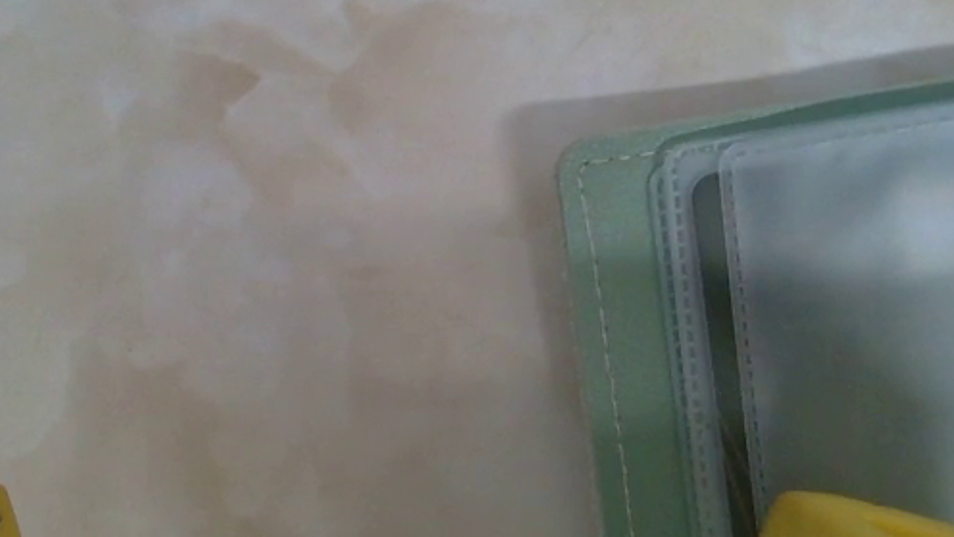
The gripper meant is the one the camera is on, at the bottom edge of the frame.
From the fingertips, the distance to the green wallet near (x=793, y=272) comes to 59 millimetres.
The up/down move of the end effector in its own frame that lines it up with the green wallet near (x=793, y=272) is 28 millimetres up.
